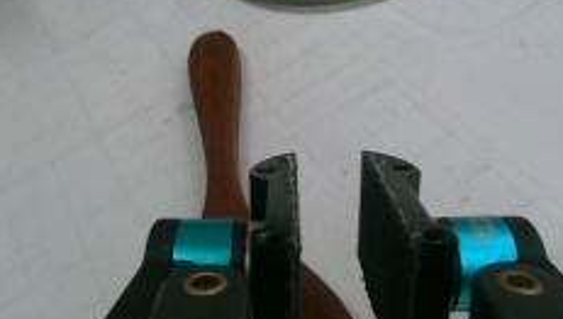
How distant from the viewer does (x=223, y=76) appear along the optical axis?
0.754 ft

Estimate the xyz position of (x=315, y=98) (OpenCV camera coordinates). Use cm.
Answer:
(1.5, -2.6, 23.1)

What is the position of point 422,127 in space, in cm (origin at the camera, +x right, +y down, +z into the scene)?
(5.5, -1.2, 21.0)

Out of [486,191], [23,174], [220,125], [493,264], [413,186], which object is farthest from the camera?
[23,174]

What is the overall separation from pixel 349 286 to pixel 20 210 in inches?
5.64

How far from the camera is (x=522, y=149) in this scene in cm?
19.4

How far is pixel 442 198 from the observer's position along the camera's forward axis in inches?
7.40

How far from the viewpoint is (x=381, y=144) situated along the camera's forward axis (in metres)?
0.209

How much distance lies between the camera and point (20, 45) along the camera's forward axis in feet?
0.988

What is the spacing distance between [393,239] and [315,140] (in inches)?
5.24

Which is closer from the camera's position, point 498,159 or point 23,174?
point 498,159

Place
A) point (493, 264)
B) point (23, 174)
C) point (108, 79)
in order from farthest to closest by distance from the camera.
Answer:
point (108, 79), point (23, 174), point (493, 264)

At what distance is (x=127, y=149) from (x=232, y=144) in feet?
0.179

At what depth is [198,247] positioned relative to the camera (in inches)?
3.16

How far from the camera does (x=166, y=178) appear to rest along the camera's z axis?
21.8 centimetres

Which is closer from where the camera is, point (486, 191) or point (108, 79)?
point (486, 191)

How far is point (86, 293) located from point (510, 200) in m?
0.154

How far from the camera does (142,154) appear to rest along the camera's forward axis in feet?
0.751

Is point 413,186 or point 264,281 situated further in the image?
point 413,186

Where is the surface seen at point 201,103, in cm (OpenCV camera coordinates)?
(-3.4, -2.3, 22.3)

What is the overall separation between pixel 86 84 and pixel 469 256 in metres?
0.235

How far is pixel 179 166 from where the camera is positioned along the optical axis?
22.1cm

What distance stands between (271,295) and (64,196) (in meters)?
0.173
